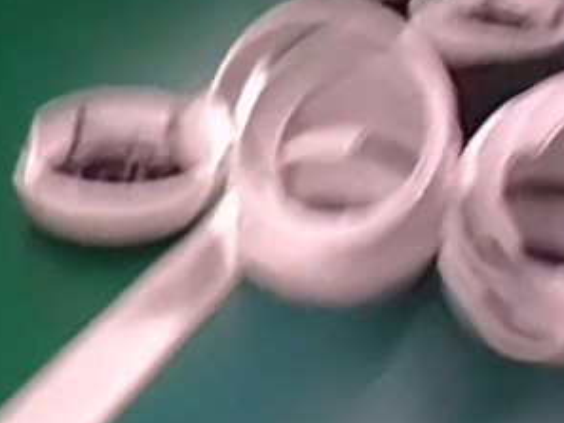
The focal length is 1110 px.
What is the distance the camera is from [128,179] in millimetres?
642

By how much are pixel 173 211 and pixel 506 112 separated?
0.627 ft

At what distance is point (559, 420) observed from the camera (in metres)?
0.524

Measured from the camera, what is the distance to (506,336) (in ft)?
1.824

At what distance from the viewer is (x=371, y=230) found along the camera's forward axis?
550 mm

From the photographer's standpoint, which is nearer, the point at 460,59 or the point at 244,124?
the point at 244,124

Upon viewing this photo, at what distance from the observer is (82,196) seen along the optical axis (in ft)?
2.067

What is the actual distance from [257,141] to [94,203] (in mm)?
103

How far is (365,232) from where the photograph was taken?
1.815ft

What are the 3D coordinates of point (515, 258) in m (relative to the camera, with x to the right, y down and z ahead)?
(0.109, 0.023, 0.530)

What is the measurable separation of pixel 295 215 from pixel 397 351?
97 mm

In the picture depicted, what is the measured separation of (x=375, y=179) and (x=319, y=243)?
0.115 metres

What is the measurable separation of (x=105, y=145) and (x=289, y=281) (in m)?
0.168

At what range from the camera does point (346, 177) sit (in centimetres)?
67.9

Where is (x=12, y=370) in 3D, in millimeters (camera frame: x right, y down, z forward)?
(-166, 98, 666)

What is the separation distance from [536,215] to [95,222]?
0.246 m

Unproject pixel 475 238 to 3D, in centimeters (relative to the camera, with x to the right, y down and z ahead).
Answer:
(9.4, 1.3, 54.8)

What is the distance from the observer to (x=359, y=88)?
66.3 centimetres

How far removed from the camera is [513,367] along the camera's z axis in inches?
21.57
